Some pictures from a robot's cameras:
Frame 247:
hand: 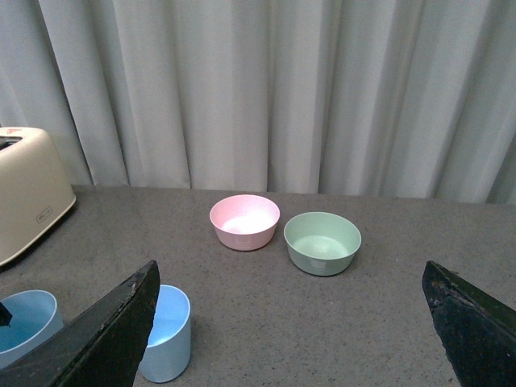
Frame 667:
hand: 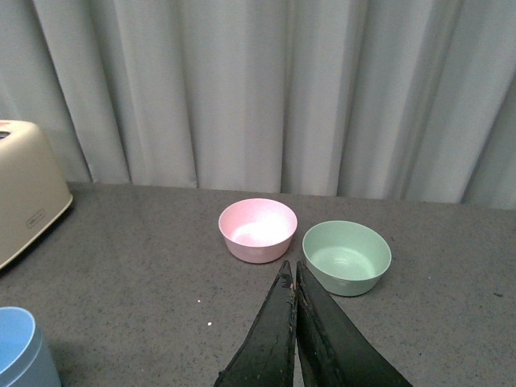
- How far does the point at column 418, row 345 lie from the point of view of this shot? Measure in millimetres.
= 365
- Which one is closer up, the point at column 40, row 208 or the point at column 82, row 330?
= point at column 82, row 330
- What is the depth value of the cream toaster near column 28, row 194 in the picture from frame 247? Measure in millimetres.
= 524
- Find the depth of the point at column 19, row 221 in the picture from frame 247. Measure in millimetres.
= 509
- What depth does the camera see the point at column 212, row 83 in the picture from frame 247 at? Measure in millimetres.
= 597
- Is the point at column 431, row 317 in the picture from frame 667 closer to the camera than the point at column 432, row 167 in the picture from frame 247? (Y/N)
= Y
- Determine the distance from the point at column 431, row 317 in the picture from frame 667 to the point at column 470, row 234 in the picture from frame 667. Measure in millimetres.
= 220
